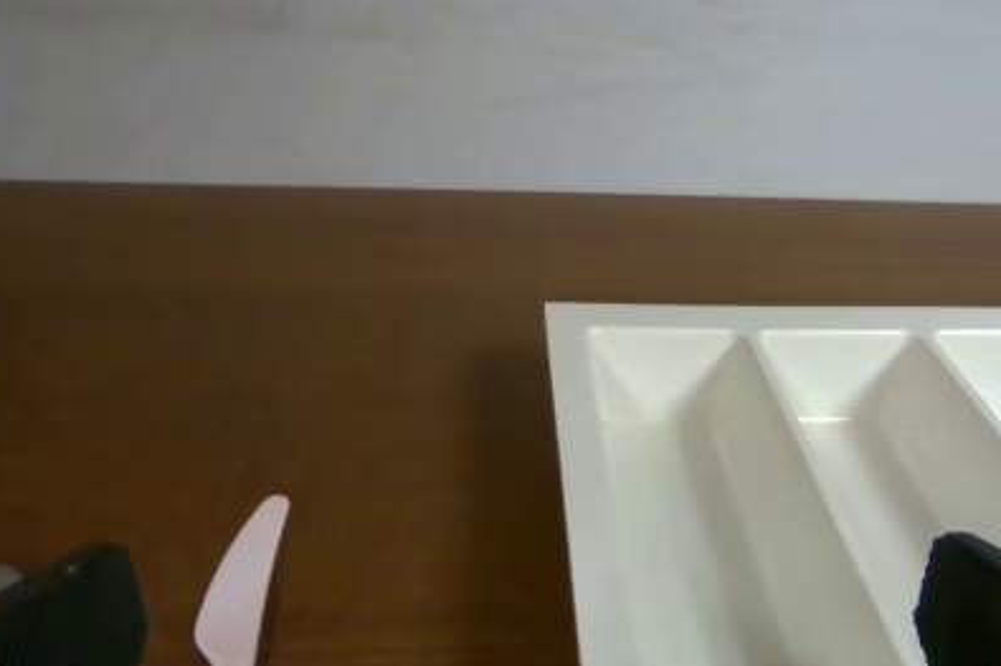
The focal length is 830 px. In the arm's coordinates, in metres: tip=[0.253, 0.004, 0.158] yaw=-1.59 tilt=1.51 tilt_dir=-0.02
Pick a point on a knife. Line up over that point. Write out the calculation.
Knife: pixel (234, 606)
Where the gripper would land: below the image
Offset right in the image: about -0.097 m
Offset up in the image: about 0.126 m
Image right, in the arm's axes = (cos(yaw), sin(yaw)) = (cos(-1.59), sin(-1.59)) = (-0.019, -1.000)
Image up, in the arm's axes = (-sin(yaw), cos(yaw)) = (1.000, -0.019)
Move = offset right * image right + offset up * image up = -0.097 * (-0.019, -1.000) + 0.126 * (1.000, -0.019) = (0.128, 0.095) m
Goal = tip + move = (0.253, 0.004) + (0.128, 0.095) = (0.381, 0.099) m
Distance to move = sqrt(0.128^2 + 0.095^2) = 0.159 m
Lined up to begin with (within 0.02 m)? 0.159 >= 0.02, so no
